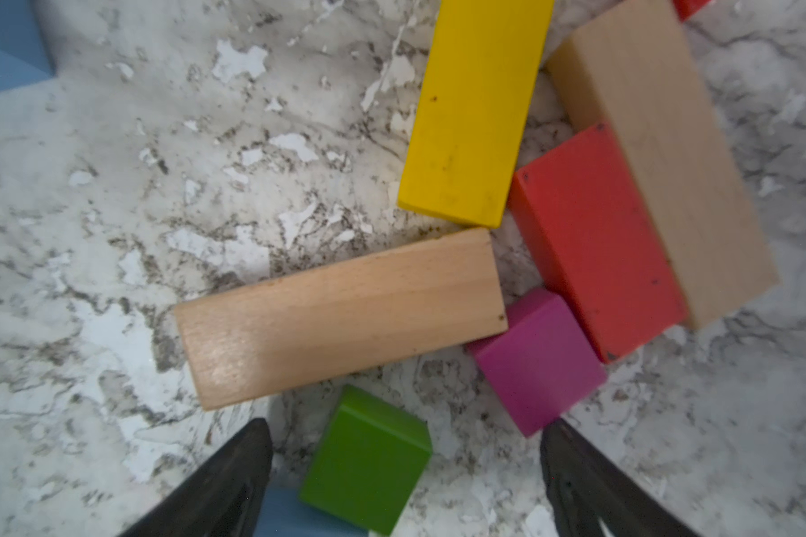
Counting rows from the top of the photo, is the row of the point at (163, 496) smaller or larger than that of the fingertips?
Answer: Larger.
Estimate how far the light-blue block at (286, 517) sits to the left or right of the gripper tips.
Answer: Left 3.3 cm.
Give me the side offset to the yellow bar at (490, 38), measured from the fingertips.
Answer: Right 2.4 cm.
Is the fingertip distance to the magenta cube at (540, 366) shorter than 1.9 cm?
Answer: No.
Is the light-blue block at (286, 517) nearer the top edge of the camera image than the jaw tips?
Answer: No.
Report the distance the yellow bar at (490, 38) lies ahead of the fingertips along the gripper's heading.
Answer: 3.4 cm.
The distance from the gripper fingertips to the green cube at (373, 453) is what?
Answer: 1.1 cm.
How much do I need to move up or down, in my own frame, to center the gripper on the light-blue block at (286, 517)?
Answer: Down 1.3 cm.
